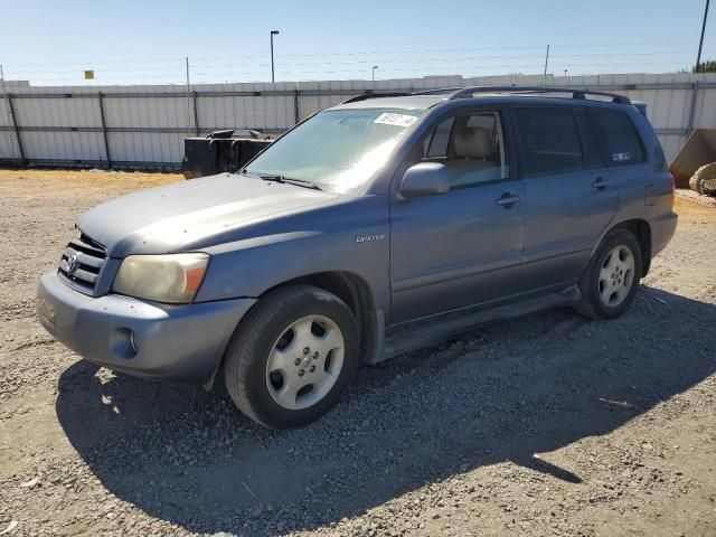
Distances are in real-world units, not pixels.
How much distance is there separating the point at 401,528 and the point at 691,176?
13.7 meters

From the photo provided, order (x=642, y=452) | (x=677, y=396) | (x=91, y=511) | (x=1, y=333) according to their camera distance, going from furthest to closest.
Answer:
(x=1, y=333) > (x=677, y=396) > (x=642, y=452) > (x=91, y=511)

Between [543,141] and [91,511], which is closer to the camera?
[91,511]

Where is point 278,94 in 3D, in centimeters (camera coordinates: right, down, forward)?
(-253, -551, 1838)

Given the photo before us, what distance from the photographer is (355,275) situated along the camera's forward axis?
3.40m

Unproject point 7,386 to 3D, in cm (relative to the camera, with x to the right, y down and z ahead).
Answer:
(-225, 76, 373)

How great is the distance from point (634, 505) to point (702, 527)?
0.27 meters

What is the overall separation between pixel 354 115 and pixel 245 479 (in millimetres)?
2622

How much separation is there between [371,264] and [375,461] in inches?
43.3

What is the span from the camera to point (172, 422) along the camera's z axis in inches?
131

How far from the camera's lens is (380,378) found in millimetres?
3949

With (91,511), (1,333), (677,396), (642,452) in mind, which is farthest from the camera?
(1,333)

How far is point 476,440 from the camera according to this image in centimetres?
323

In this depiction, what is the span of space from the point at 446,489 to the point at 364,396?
39.6 inches

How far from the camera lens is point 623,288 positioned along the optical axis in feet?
16.7

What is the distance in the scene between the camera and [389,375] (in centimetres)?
400

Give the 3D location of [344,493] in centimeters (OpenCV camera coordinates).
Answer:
(-7, 108, 278)

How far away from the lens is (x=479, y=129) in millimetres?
4203

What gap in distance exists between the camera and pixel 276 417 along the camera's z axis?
3.15 metres

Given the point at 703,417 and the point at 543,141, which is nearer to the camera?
the point at 703,417

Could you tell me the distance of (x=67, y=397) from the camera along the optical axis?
3592mm

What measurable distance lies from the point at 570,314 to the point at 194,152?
823cm
